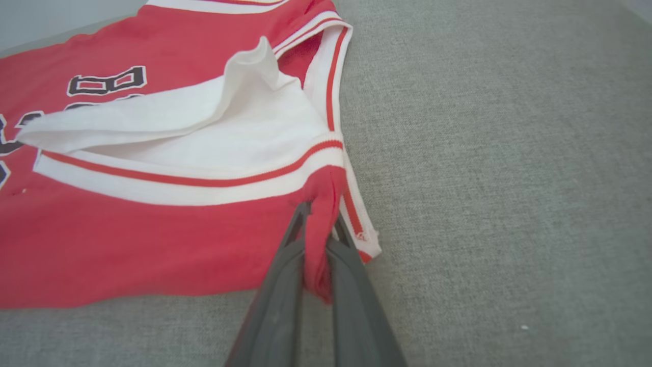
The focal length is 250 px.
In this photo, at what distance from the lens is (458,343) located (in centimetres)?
8.8

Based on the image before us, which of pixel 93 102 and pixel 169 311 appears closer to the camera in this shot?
pixel 169 311

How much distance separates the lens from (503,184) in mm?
111

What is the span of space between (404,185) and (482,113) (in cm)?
6.3

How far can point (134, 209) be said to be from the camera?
11.7 cm

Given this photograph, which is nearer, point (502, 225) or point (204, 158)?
point (502, 225)

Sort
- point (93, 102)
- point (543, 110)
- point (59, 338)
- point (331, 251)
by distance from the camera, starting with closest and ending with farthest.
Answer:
point (331, 251) < point (59, 338) < point (543, 110) < point (93, 102)

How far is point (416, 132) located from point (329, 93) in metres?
0.054

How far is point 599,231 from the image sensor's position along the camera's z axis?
0.324 ft

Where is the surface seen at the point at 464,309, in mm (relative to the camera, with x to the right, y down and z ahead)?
(53, 41, 92)

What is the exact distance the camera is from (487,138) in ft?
0.402

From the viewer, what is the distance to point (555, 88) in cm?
13.5

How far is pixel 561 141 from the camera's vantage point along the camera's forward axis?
0.390ft

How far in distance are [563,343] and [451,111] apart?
0.112 meters

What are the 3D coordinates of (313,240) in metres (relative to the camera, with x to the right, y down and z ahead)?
(-0.004, 0.013, 0.080)

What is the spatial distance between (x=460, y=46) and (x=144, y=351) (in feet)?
0.775

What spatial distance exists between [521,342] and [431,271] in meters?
0.038

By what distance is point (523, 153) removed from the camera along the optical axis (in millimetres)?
117

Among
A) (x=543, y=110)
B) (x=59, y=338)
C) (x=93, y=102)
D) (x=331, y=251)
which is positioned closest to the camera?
(x=331, y=251)

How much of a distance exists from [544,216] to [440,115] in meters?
0.068

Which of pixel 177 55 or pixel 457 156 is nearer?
pixel 457 156

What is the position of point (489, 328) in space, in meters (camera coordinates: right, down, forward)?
(0.060, 0.047, 0.089)

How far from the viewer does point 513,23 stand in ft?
0.555
